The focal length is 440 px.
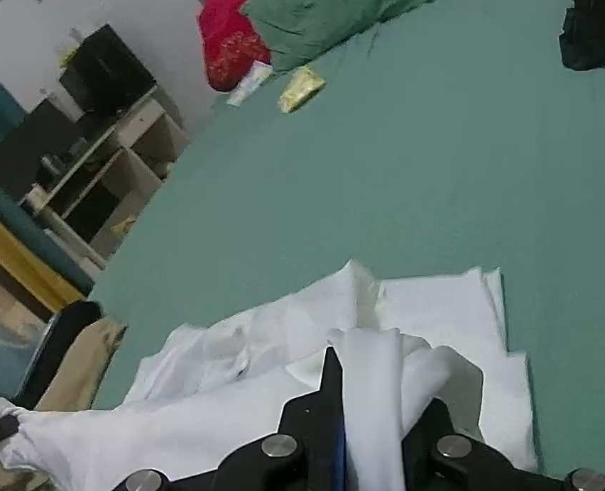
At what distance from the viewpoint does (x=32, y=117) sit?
182.3 centimetres

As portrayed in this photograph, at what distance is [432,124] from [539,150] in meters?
0.16

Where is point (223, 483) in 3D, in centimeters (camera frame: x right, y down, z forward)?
(-1.5, 4.2, 6.9)

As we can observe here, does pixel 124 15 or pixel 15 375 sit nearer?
pixel 15 375

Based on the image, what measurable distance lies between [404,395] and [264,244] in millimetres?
435

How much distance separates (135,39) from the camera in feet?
6.45

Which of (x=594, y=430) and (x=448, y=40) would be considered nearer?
(x=594, y=430)

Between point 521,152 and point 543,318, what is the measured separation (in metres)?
0.17

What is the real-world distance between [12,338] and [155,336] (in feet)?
3.01

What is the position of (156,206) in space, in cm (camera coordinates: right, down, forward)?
(-37.0, -9.7, 106.4)

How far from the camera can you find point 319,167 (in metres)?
0.57

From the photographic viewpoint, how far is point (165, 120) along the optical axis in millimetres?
2046

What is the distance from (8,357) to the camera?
1.08 m

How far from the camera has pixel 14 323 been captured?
3.733ft

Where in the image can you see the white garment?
[437,335]

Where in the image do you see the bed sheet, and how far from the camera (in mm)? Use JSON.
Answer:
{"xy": [508, 150], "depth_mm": 341}

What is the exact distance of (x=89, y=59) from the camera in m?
1.80

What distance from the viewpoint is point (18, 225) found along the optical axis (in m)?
1.55

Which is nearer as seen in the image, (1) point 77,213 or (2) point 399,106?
(2) point 399,106
